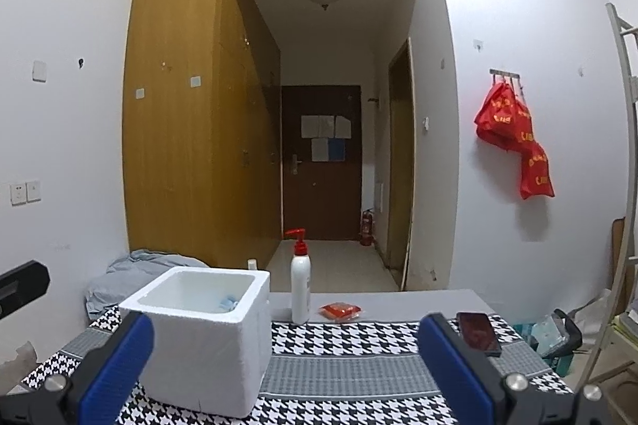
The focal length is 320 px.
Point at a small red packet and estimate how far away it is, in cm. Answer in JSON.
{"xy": [340, 313], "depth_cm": 64.9}
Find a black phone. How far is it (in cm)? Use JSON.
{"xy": [476, 327], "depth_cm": 54.9}
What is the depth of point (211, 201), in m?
1.689
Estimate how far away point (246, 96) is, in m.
2.309
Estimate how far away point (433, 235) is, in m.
1.783
